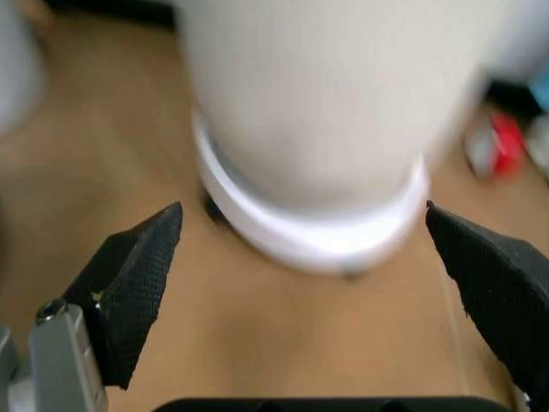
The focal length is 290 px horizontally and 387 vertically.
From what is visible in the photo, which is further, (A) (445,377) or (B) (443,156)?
(B) (443,156)

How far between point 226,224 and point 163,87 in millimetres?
358

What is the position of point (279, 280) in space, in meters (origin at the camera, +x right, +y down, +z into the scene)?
(0.007, 0.094, 0.487)

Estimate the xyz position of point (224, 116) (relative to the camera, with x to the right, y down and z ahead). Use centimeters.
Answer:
(-6.5, -8.6, 36.6)

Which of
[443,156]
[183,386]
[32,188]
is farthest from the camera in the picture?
[443,156]

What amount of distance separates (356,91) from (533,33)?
0.765 metres

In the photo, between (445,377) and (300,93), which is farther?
(445,377)

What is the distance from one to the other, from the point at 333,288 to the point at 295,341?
0.325 feet

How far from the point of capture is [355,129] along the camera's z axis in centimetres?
32.1

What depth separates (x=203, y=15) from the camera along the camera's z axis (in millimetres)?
308

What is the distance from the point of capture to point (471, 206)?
0.627 m

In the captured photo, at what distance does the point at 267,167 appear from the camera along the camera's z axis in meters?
0.382

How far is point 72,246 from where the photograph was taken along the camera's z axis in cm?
47.4

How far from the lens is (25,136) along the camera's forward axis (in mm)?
580

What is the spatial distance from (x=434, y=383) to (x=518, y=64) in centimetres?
73.2

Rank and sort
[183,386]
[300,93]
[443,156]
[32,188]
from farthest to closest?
[443,156] > [32,188] > [183,386] > [300,93]

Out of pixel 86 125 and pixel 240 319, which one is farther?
pixel 86 125

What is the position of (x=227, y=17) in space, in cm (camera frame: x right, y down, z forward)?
(-4.8, -14.3, 28.9)

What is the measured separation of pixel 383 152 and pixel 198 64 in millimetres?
241

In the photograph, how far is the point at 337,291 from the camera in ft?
1.607

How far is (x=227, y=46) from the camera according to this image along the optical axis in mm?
307

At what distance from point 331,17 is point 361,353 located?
0.363 m

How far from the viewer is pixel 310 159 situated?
353 millimetres
